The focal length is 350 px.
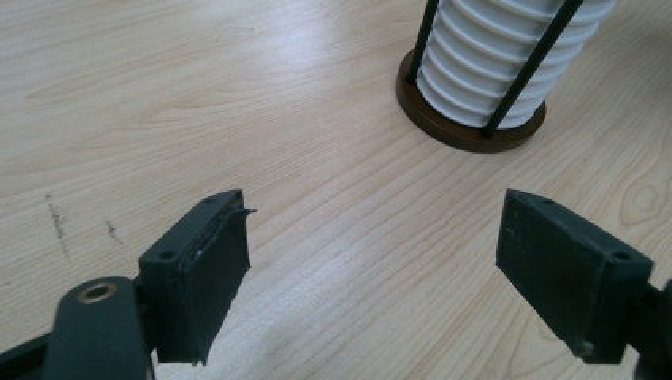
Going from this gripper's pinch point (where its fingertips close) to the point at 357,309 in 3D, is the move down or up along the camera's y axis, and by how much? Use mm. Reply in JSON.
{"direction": "down", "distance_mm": 50}

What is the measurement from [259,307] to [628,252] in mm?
140

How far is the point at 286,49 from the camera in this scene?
26.4 centimetres

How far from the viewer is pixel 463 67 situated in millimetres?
198

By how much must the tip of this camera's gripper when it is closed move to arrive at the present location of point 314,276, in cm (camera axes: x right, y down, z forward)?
(-2.0, 3.5, 5.8)

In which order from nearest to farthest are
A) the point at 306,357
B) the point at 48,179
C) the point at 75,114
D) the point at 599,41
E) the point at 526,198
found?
the point at 526,198
the point at 306,357
the point at 48,179
the point at 75,114
the point at 599,41

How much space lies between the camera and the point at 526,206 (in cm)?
8.6

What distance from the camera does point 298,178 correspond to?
20.2 cm

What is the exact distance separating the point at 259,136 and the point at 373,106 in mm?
82

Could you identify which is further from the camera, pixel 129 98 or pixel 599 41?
pixel 599 41

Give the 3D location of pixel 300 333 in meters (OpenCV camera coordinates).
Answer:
(-0.016, 0.065, 0.156)

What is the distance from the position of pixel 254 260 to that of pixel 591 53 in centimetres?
34.3

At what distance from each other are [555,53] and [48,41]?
327mm

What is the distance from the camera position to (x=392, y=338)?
0.523 ft

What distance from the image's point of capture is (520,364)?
159 mm

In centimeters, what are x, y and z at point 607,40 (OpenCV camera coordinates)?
(25.6, -14.1, 32.2)

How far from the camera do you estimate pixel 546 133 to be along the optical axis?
24.5 cm

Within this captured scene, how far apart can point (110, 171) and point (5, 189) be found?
0.05 meters

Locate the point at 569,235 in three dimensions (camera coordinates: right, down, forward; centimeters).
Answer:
(5.0, 1.0, 7.3)

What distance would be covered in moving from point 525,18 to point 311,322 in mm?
176

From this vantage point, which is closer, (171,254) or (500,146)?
(171,254)

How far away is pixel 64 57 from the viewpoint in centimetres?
23.5

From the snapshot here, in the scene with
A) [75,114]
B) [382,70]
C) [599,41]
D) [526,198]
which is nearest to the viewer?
[526,198]

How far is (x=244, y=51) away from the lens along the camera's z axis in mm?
258

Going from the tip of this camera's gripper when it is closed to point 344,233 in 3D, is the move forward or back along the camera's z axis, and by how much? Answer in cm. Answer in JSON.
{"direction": "forward", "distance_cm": 7.2}

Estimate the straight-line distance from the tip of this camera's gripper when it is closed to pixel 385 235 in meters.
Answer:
0.08
